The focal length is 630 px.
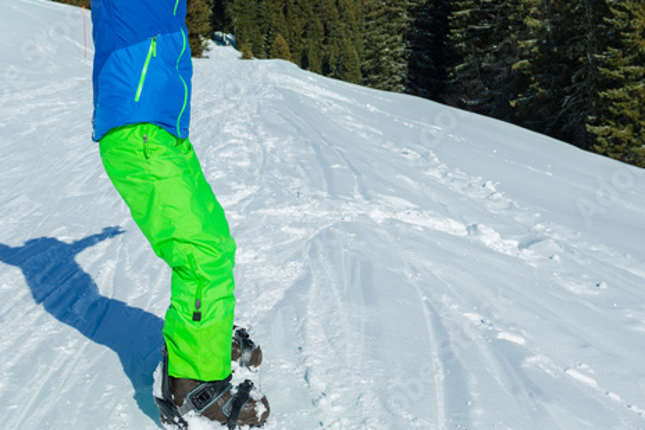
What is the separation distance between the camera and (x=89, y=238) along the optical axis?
561 cm

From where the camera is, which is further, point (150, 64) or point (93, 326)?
point (93, 326)

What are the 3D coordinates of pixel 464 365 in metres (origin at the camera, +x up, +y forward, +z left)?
(-0.79, 3.55, -0.77)

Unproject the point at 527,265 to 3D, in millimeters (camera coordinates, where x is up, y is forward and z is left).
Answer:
(-391, 5324, -1702)

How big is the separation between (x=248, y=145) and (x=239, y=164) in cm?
132

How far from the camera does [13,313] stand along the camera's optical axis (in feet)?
13.5

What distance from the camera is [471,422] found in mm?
3023

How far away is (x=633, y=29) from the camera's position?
23023 millimetres

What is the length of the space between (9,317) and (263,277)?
65.7 inches

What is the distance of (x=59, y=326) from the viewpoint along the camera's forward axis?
398 centimetres

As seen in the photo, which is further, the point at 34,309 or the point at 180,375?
the point at 34,309

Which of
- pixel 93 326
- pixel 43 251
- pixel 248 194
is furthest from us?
pixel 248 194

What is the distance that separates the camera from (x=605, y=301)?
4.67m

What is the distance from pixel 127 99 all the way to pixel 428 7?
39.3 meters

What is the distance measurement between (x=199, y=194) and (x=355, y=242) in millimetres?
2789

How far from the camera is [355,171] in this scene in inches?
317

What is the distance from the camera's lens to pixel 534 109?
30676 mm

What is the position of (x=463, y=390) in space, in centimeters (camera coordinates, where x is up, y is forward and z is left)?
(-85, 329, -70)

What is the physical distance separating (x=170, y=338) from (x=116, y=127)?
3.14 ft

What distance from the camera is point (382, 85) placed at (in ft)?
139

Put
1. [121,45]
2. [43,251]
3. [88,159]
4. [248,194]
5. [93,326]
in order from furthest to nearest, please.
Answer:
[88,159] → [248,194] → [43,251] → [93,326] → [121,45]

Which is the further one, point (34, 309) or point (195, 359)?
point (34, 309)

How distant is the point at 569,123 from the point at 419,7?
50.1 ft
